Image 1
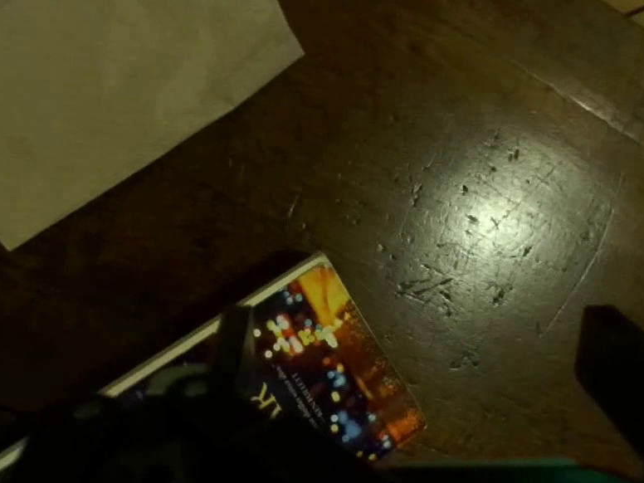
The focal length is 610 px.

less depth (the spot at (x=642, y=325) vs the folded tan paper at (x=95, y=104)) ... the folded tan paper at (x=95, y=104)
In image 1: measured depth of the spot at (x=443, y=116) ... 32.6 centimeters
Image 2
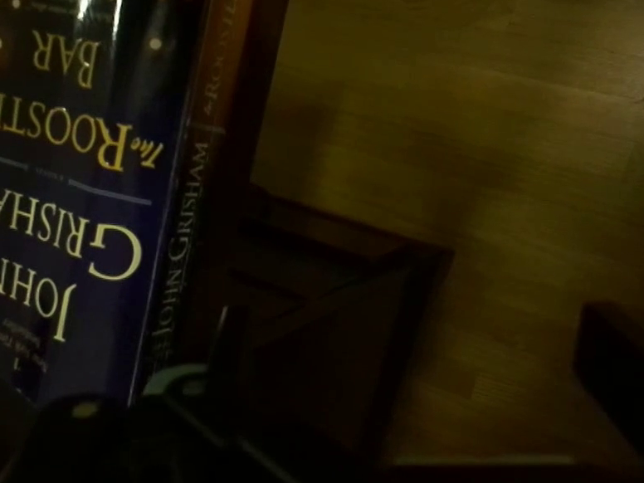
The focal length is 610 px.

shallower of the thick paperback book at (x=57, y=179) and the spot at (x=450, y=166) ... the thick paperback book at (x=57, y=179)
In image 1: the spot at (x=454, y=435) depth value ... 33.5 centimeters
